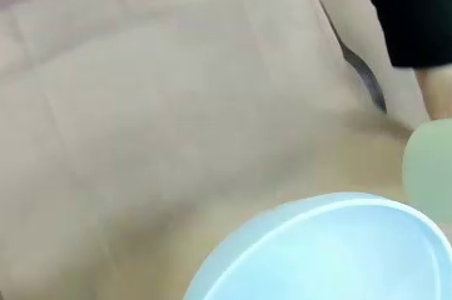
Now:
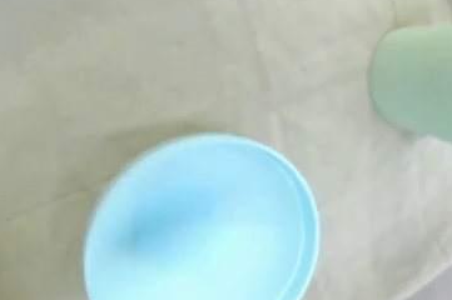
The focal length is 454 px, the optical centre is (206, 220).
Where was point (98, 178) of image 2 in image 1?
[94, 196]
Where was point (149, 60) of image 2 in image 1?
[118, 131]
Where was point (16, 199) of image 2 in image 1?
[49, 208]
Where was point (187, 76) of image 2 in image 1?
[140, 138]
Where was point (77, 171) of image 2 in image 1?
[82, 193]
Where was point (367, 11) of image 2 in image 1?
[250, 88]
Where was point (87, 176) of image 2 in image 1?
[88, 195]
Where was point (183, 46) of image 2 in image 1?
[136, 122]
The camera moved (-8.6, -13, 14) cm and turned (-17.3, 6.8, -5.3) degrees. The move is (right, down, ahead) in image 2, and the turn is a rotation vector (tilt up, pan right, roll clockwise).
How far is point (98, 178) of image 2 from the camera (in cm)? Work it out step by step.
Match in image 1: (94, 196)
Lens distortion: small
Without the rotation = (94, 196) rotated by (17.3, -6.8, 5.3) degrees = (34, 33)
Disparity in y = 33 - 178 = -145 px
Pixels from centre = 33 - 220 = -187 px
Depth = (focal length · move down - pixels from centre · move ahead) / disparity = (454 · (-13) - (-187) · 14) / (-145) = (-5902 - (-2618)) / (-145) = -3284 / (-145) = 22.6 cm
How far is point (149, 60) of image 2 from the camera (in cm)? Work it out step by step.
Match in image 1: (118, 131)
Lens distortion: too large to triangulate
Depth ≈ 21.5 cm
